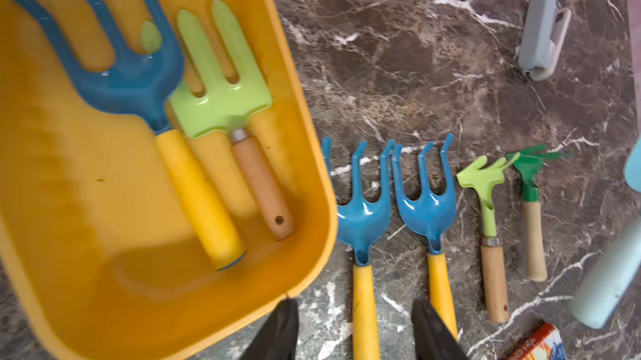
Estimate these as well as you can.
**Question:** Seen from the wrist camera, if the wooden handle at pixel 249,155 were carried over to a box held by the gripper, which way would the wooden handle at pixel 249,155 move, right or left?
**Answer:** right

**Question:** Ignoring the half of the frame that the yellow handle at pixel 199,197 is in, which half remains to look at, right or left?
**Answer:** right

